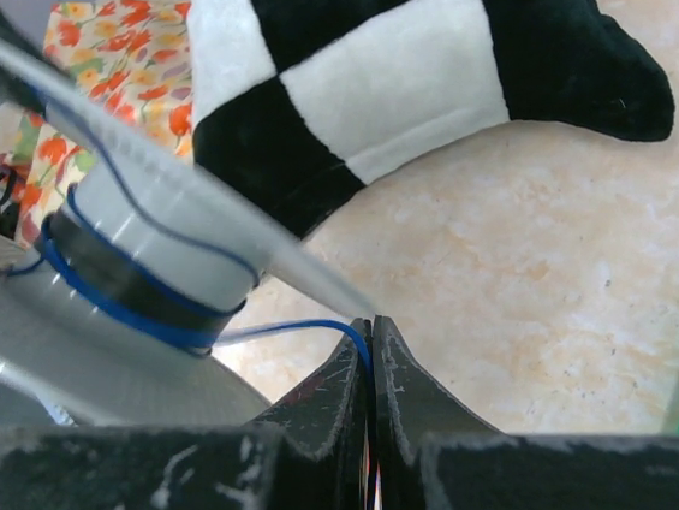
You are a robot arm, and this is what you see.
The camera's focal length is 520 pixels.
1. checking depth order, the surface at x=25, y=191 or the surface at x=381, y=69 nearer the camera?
the surface at x=381, y=69
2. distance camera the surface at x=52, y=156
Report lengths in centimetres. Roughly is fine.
about 57cm
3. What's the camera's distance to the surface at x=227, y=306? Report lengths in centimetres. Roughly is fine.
about 21cm
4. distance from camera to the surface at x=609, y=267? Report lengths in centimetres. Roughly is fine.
about 42cm
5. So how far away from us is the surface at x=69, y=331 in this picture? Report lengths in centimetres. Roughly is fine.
about 18cm
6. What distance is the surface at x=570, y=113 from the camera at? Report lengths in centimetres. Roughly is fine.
about 40cm
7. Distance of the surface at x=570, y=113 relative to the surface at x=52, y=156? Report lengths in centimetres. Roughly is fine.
about 51cm
